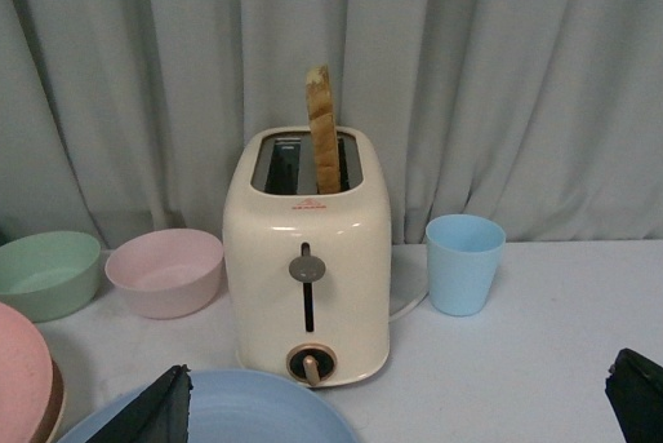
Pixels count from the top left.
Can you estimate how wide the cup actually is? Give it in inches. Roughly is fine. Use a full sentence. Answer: To grasp the cup, the gripper must open about 3 inches.
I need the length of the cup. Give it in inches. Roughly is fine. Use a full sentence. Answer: Measured end to end, the cup is approximately 4 inches.
